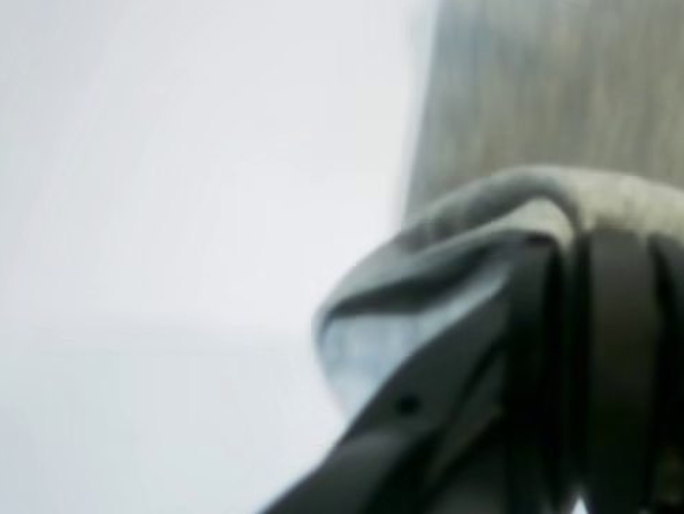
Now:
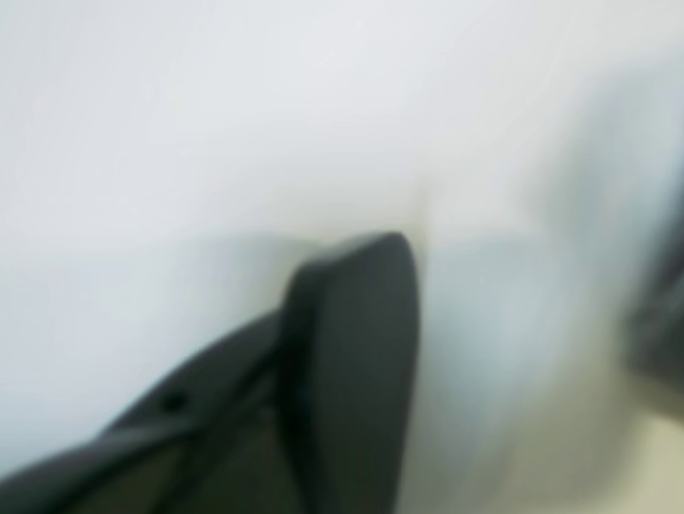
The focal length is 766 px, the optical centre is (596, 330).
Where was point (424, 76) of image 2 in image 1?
[228, 279]
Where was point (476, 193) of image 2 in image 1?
[273, 344]
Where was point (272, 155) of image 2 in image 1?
[149, 359]
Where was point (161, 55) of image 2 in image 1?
[74, 318]
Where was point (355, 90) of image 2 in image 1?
[188, 302]
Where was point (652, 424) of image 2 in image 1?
hidden
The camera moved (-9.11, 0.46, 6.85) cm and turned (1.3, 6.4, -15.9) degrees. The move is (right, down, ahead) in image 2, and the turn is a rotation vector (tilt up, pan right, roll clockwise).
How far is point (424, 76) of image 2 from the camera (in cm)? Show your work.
In image 1: (228, 279)
Lens distortion: small
Corrected for the turn = (228, 279) rotated by (-1.3, -6.4, 15.9) degrees = (147, 177)
Shift in x = 147 - 424 = -277 px
Pixels from centre = 147 - 596 = -449 px
Depth = (focal length · move right - pixels from centre · move ahead) / shift = (766 · (-9.11) - (-449) · 6.85) / (-277) = (-6978.26 - (-3075.65)) / (-277) = -3902.61 / (-277) = 14.1 cm
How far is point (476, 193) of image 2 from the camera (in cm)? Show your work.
In image 1: (273, 344)
Lens distortion: small
Corrected for the turn = (273, 344) rotated by (-1.3, -6.4, 15.9) degrees = (175, 256)
Shift in x = 175 - 476 = -301 px
Pixels from centre = 175 - 596 = -421 px
Depth = (focal length · move right - pixels from centre · move ahead) / shift = (766 · (-9.11) - (-421) · 6.85) / (-301) = (-6978.26 - (-2883.85)) / (-301) = -4094.41 / (-301) = 13.6 cm
